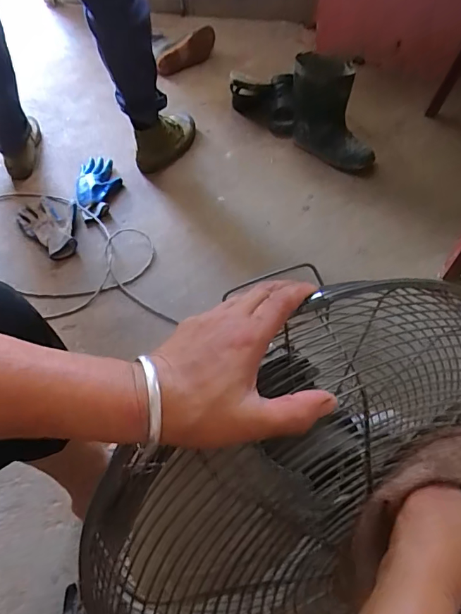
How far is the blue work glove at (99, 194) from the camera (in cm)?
115.6
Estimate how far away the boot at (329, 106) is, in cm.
116.1
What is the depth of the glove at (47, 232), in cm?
108.2
